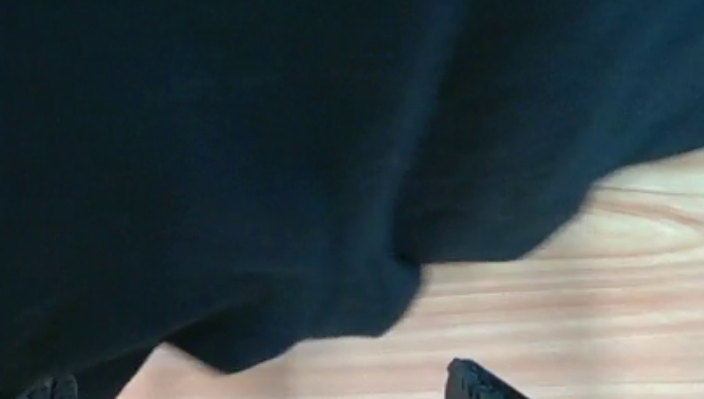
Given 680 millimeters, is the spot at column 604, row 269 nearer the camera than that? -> yes
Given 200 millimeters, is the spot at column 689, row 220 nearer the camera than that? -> no
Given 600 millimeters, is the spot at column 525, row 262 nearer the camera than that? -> yes
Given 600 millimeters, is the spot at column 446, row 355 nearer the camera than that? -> yes
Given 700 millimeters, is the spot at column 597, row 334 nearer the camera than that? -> yes
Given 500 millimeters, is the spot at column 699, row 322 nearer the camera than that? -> yes
